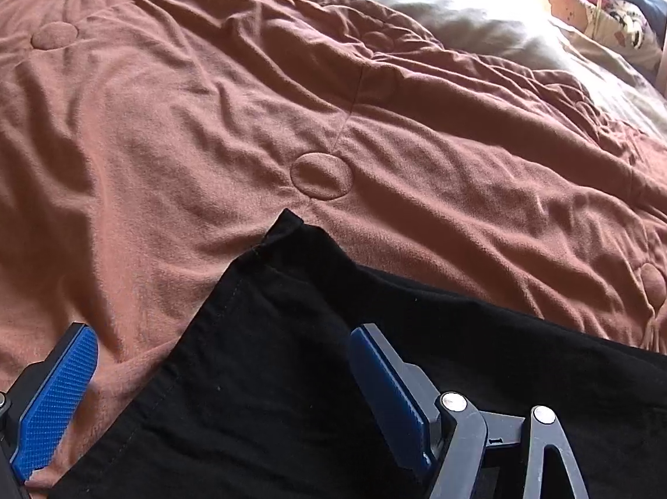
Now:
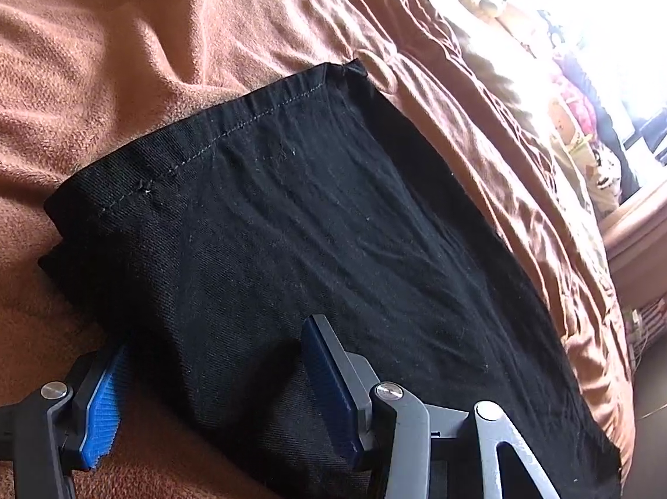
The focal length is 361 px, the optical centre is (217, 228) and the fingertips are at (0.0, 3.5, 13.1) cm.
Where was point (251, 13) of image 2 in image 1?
[163, 214]
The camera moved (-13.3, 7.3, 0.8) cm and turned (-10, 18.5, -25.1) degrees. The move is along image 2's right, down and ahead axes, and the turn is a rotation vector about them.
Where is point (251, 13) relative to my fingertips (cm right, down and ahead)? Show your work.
Match in image 1: (163, 214)
Lens distortion: large, but it mostly cancels out here
With the camera's turn undone = (163, 214) rotated by (10, -18.5, 25.1) degrees = (61, 94)
Parallax in x = 61 - 251 = -190 px
Pixels from centre = 61 - 217 = -156 px
Depth = (focal length * move right - pixels from centre * move ahead) / parallax = (361 * (-13.3) - (-156) * 0.8) / (-190) = (-4801.3 - (-124.8)) / (-190) = -4676.5 / (-190) = 24.6 cm
Right of the camera: about 2.7 cm
Down from the camera: about -16.9 cm
From the fingertips = (right, down, depth) - fingertips = (2.7, -16.9, 24.6) - (0.0, 3.5, 13.1) = (2.7, -20.4, 11.5) cm
Between the fingers? no
